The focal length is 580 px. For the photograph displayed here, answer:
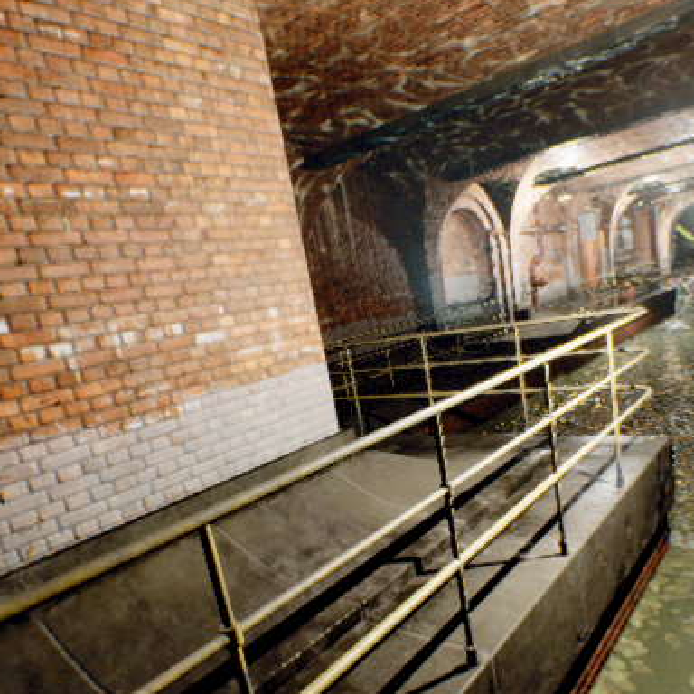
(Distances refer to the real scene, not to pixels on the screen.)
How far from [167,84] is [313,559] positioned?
136 inches

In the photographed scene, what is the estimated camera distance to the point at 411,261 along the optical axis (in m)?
15.3

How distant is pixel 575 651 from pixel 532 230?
1877cm

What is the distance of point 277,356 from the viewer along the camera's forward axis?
4.91 meters

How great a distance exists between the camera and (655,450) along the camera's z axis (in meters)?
5.23

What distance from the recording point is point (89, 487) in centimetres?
363

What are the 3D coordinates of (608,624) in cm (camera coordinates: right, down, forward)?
(206, 218, 416)

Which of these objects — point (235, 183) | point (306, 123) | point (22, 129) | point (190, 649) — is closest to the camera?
point (190, 649)

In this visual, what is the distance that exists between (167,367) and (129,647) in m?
1.86

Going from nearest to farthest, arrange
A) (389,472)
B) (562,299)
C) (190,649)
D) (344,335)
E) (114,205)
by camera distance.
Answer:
(190,649) → (114,205) → (389,472) → (344,335) → (562,299)

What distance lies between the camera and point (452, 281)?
2070cm

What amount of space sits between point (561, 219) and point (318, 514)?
21.0m

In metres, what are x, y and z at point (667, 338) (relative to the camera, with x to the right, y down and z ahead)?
(14.88, -0.24, 26.38)

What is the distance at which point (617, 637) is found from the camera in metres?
4.30

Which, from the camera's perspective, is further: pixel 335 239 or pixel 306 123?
pixel 335 239

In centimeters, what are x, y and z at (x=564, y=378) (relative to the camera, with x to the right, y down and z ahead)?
(659, 104, 1716)

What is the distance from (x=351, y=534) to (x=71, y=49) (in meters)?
3.60

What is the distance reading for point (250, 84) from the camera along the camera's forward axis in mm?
5023

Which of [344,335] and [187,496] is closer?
[187,496]

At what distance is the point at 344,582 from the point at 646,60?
1002cm

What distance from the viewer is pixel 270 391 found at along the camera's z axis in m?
4.81

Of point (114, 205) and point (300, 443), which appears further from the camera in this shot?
point (300, 443)

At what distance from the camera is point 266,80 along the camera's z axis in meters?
5.16
